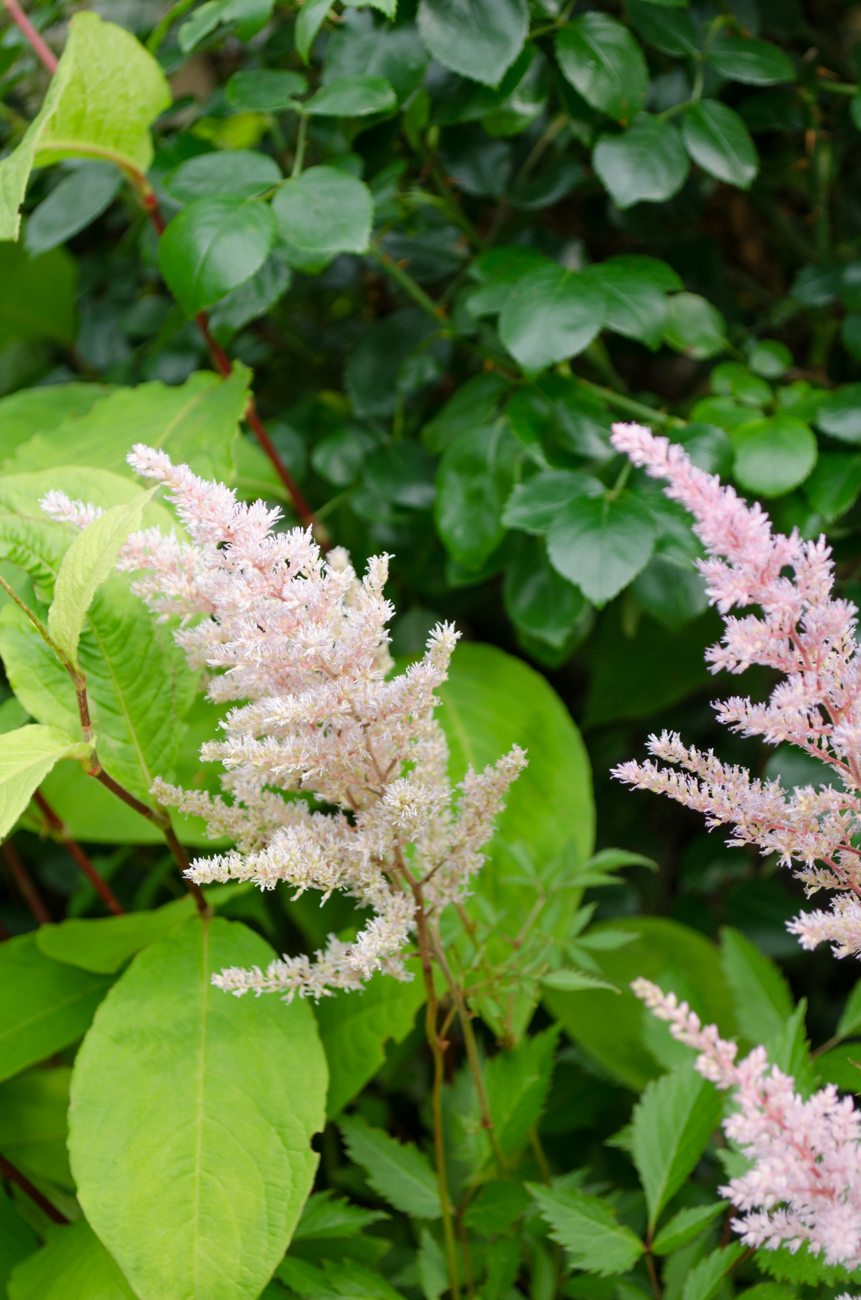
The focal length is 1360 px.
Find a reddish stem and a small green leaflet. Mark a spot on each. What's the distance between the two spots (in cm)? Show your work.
Reddish stem: pixel (79, 857), depth ≈ 49.3 cm
Small green leaflet: pixel (90, 568), depth ≈ 35.8 cm
Offset across the image ≈ 10.3 cm
Depth offset = 49.3 - 35.8 = 13.5 cm
Straight-line distance = sqrt(offset across the image^2 + depth offset^2) = sqrt(10.3^2 + 13.5^2) = 17.0 cm
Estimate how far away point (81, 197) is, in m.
0.555
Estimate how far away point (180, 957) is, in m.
0.429
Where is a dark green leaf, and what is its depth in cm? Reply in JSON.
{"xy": [224, 174], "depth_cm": 48.5}
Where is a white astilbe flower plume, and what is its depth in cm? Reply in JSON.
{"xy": [312, 727], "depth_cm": 34.7}
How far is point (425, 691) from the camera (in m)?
0.342
